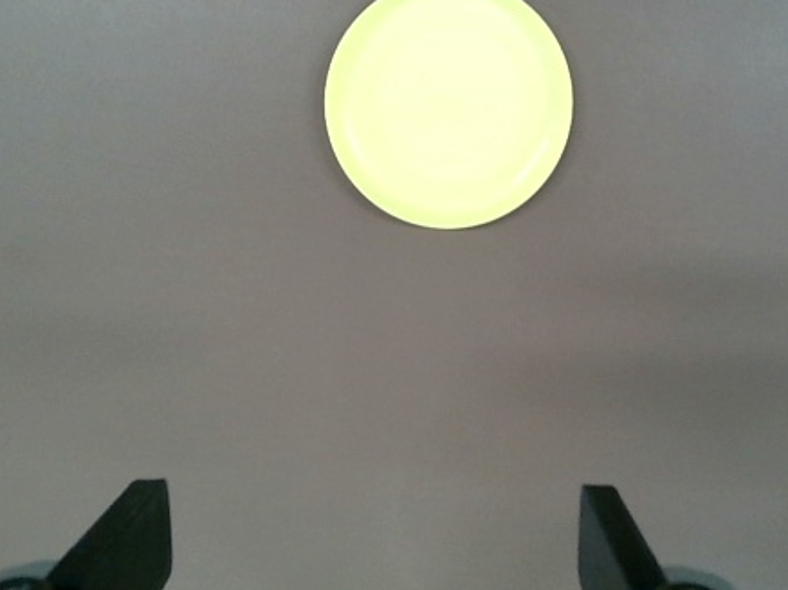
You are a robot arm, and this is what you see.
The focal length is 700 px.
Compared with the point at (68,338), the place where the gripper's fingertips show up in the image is lower.
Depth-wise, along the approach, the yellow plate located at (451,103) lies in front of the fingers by 38.3 cm.
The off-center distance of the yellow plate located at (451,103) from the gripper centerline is 3.2 cm right.
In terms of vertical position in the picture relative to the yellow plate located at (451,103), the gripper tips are further down.
